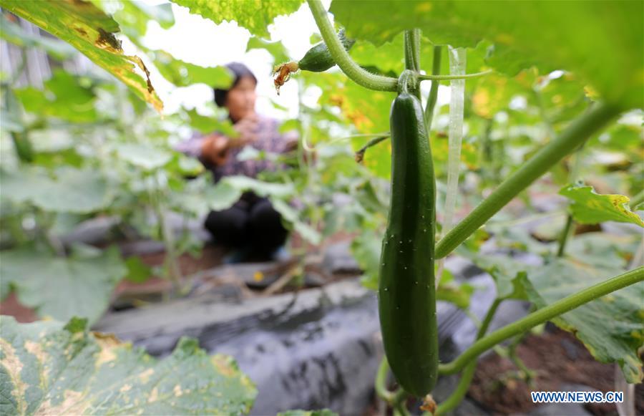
Question: length the floral patterned shirt near column 260, row 144 please
Give it in centimetres. Return JSON.
Answer: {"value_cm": 49.6}

Question: How broad is the plant stem near column 529, row 174? Give it in centimetres. Return JSON.
Answer: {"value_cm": 1.2}

Question: How far away does the black pants near column 248, row 225 sit from the point where this was shot? Give it in centimetres. Return JSON.
Answer: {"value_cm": 175.3}

Question: Of the two, the plant stem near column 529, row 174 and the white plastic strip near column 453, row 141, which is closest to the camera? Return JSON.
Answer: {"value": "plant stem"}

